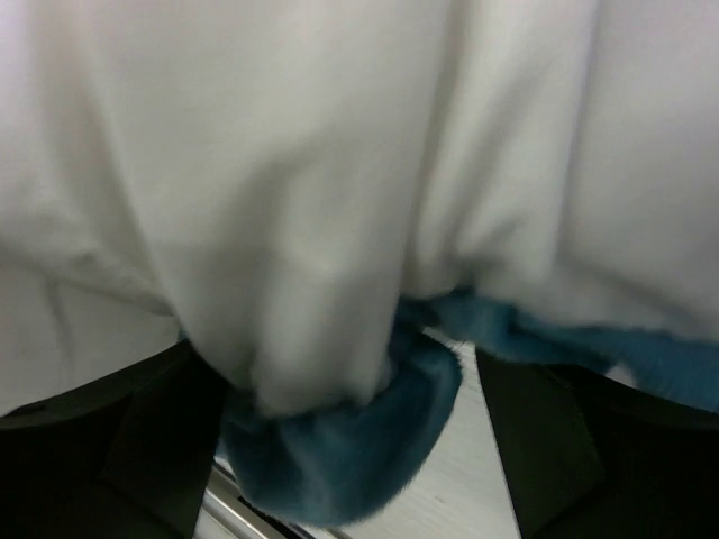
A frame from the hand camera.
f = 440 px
In the real scene, pixel (551, 204) and pixel (453, 508) are separated by 20.8 cm, point to point.
The straight-line distance between pixel (154, 491) and pixel (132, 416) is 2.1 cm.
In this image, the depth of pixel (540, 457) is roughly 9.5 cm.
From the lens, pixel (294, 106) is about 8.0 cm away.
Pixel (453, 508) is at a depth of 23.6 cm.
